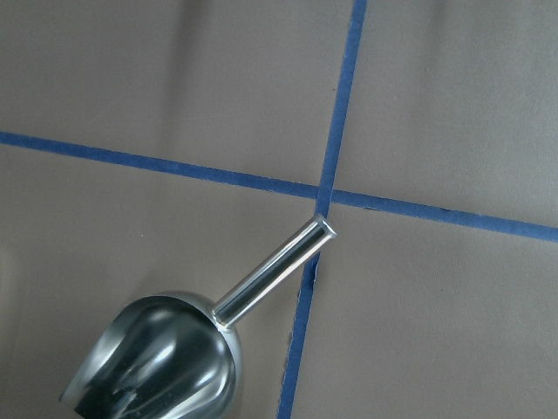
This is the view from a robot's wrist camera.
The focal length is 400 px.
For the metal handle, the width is 16 mm.
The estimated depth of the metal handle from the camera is 248 mm.
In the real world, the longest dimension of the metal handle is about 95 mm.
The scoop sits 272 mm from the camera.
